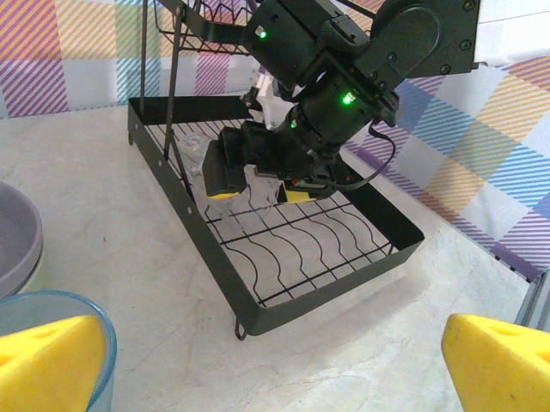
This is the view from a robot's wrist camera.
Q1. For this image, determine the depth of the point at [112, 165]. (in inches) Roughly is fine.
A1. It's 20 in away.

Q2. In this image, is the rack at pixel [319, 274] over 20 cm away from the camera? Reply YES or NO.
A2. YES

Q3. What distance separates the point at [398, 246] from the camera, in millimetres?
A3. The camera is 505 mm from the point at [398, 246].

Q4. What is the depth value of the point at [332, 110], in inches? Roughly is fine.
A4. Estimated at 11 in.

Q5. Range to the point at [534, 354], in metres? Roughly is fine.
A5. 0.07 m.

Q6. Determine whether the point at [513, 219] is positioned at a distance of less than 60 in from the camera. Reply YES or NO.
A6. YES

